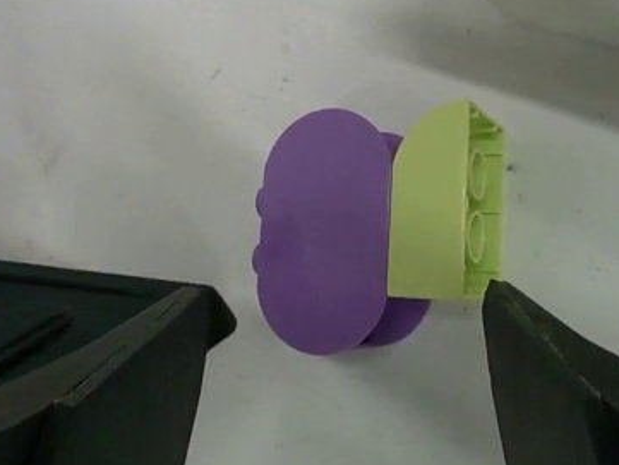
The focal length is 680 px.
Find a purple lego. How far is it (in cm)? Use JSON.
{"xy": [324, 198], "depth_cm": 17.1}
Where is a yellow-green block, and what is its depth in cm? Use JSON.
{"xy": [451, 160], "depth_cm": 15.8}
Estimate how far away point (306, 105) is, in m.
0.215
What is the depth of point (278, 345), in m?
0.211
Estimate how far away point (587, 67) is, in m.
0.177
